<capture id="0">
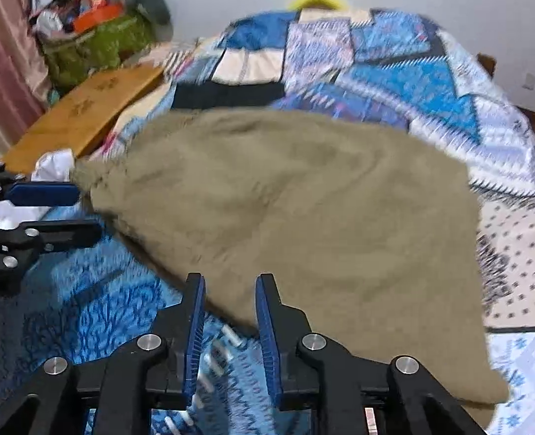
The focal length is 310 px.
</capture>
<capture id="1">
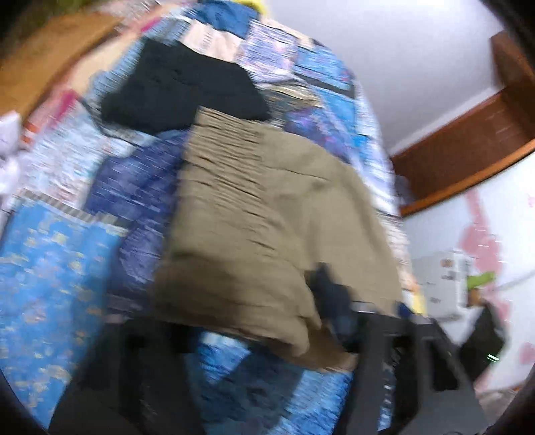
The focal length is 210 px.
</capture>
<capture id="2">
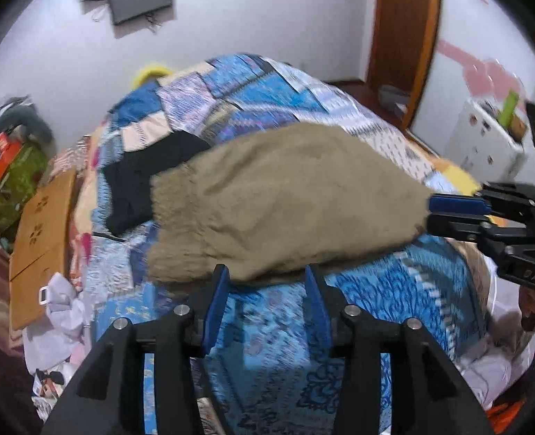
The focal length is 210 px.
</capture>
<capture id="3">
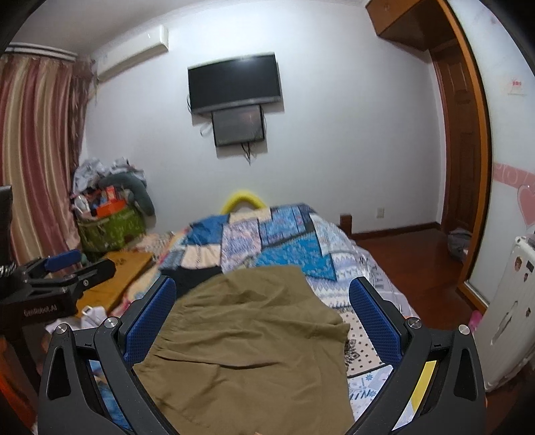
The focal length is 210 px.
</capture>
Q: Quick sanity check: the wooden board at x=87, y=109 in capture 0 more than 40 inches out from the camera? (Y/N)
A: N
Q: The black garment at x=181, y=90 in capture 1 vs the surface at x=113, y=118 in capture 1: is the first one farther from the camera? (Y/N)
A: Y
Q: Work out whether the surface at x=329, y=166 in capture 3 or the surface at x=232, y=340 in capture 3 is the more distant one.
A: Of the surface at x=329, y=166 in capture 3 and the surface at x=232, y=340 in capture 3, the more distant from the viewpoint is the surface at x=329, y=166 in capture 3.
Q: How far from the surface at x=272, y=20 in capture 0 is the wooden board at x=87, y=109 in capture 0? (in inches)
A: Taking depth into account, the wooden board at x=87, y=109 in capture 0 and the surface at x=272, y=20 in capture 0 are 22.3 inches apart.
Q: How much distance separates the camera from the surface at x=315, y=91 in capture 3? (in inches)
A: The image puts the surface at x=315, y=91 in capture 3 at a depth of 55.8 inches.
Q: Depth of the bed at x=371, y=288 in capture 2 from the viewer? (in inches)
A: From the lens, the bed at x=371, y=288 in capture 2 is about 5.9 inches away.
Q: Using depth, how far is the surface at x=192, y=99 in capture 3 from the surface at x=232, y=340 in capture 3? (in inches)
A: distance from the surface at x=192, y=99 in capture 3 to the surface at x=232, y=340 in capture 3 is roughly 67.0 inches
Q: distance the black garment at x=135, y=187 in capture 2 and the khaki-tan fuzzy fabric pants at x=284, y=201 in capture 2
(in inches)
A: As the crow flies, the black garment at x=135, y=187 in capture 2 to the khaki-tan fuzzy fabric pants at x=284, y=201 in capture 2 is 14.9 inches.
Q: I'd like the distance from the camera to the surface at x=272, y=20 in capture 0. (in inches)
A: Along the camera's viewing axis, the surface at x=272, y=20 in capture 0 is 28.6 inches out.
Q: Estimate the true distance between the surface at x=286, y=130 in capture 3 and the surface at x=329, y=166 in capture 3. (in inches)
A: The surface at x=329, y=166 in capture 3 lies at a distance from the surface at x=286, y=130 in capture 3 of about 18.0 inches.
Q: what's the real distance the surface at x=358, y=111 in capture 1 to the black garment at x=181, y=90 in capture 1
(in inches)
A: The real-world distance between the surface at x=358, y=111 in capture 1 and the black garment at x=181, y=90 in capture 1 is approximately 20.6 inches.
